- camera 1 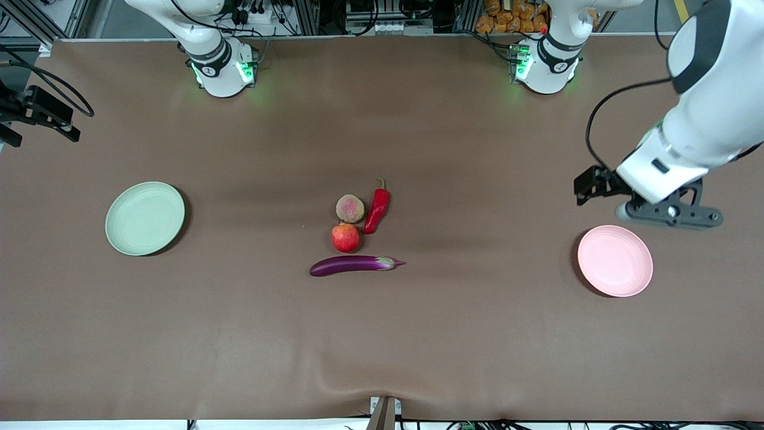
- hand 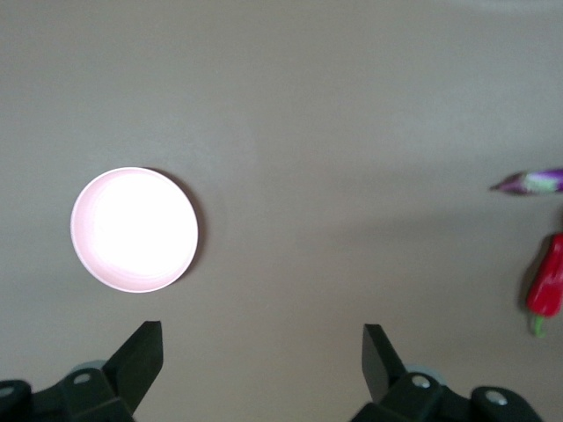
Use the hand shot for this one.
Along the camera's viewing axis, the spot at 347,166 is 533 mm out.
